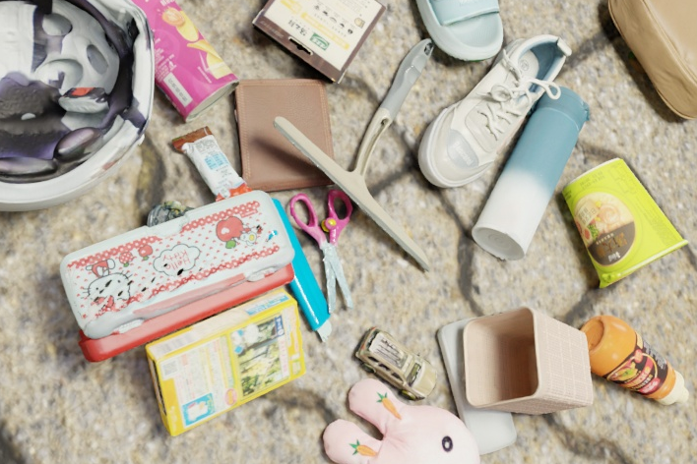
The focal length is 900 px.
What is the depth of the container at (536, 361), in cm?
92.7
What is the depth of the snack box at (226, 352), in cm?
83.3
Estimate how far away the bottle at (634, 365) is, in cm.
101.5
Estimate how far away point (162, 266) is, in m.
0.78
